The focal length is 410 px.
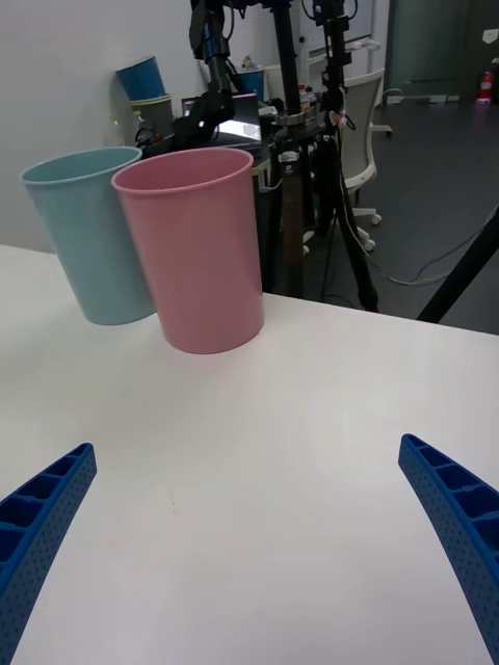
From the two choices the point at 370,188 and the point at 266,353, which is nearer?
the point at 266,353

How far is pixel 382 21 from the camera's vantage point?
16.898ft

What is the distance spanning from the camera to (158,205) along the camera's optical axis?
0.42 metres

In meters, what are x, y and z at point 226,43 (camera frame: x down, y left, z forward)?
(-0.499, 0.033, 0.686)

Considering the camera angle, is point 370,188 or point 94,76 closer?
point 94,76

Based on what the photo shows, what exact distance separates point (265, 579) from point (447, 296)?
64.5 centimetres

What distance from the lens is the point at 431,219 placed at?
2.74 m

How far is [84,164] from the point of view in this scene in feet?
2.02

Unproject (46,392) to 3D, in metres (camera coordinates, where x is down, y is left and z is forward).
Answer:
(0.073, 0.255, 0.521)

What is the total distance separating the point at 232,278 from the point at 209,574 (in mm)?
304

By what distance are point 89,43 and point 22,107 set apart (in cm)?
46.9

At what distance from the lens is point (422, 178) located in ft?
11.15

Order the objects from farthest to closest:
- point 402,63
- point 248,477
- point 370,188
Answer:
point 402,63, point 370,188, point 248,477

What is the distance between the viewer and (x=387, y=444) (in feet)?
1.31

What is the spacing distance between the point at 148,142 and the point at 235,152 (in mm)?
408

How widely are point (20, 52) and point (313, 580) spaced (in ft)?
6.35

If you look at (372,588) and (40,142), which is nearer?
(372,588)

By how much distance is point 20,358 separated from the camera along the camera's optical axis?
0.58m

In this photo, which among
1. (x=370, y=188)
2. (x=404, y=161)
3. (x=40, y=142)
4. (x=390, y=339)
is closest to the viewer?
(x=390, y=339)

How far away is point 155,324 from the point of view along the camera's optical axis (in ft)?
2.02

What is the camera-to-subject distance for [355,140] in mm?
2306

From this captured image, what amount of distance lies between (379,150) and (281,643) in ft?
15.29

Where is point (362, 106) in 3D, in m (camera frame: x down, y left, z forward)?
(-1.225, -0.624, 2.157)
